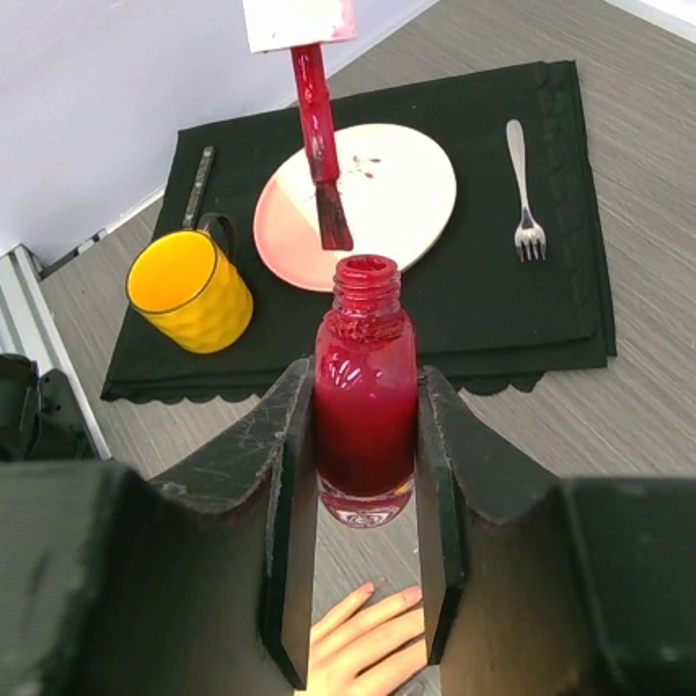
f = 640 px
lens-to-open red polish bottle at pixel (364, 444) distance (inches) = 5
